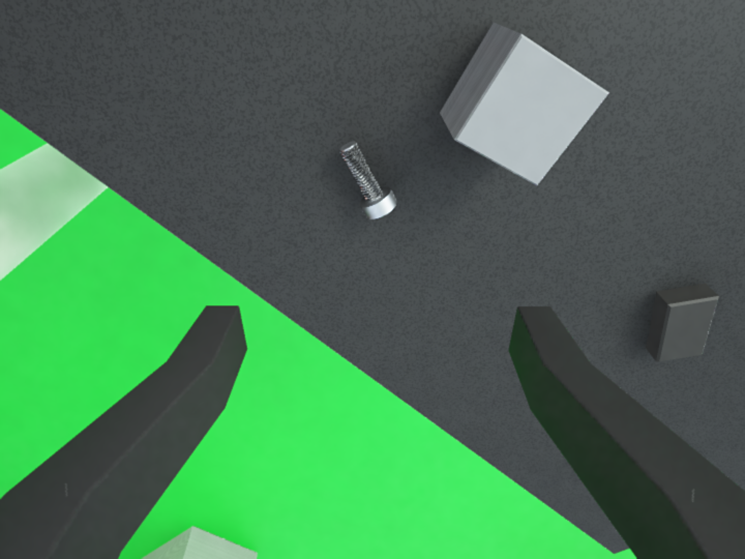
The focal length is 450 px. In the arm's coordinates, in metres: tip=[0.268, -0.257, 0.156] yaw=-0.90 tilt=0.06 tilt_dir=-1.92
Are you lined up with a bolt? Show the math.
Bolt: pixel (373, 192)
Spot straight below the gripper: (370, 159)
Gap right in the picture ≈ 0.001 m
Gap up in the picture ≈ -0.013 m
Picture right, in the arm's axes = (cos(yaw), sin(yaw)) = (cos(-0.90), sin(-0.90)) = (0.622, -0.783)
Picture up, in the arm's axes = (-sin(yaw), cos(yaw)) = (0.783, 0.622)
Move = gap right * picture right + gap up * picture up = 0.001 * (0.622, -0.783) + (-0.013) * (0.783, 0.622) = (-0.010, -0.009) m
Target = tip + move = (0.268, -0.257) + (-0.010, -0.009) = (0.258, -0.266) m
Distance to move = sqrt((-0.010)^2 + (-0.009)^2) = 0.013 m
Lined up (within 0.02 m)? 0.013 < 0.02, so yes
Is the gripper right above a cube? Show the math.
Cube: pixel (519, 104)
Spot straight below the gripper: (370, 159)
Gap right in the picture ≈ 0.060 m
Gap up in the picture ≈ 0.038 m
Picture right, in the arm's axes = (cos(yaw), sin(yaw)) = (cos(-0.90), sin(-0.90)) = (0.622, -0.783)
Picture up, in the arm's axes = (-sin(yaw), cos(yaw)) = (0.783, 0.622)
Move = gap right * picture right + gap up * picture up = 0.060 * (0.622, -0.783) + 0.038 * (0.783, 0.622) = (0.067, -0.023) m
Target = tip + move = (0.268, -0.257) + (0.067, -0.023) = (0.335, -0.280) m
Distance to move = sqrt(0.067^2 + (-0.023)^2) = 0.071 m
Lined up (within 0.02 m)? 0.071 >= 0.02, so no
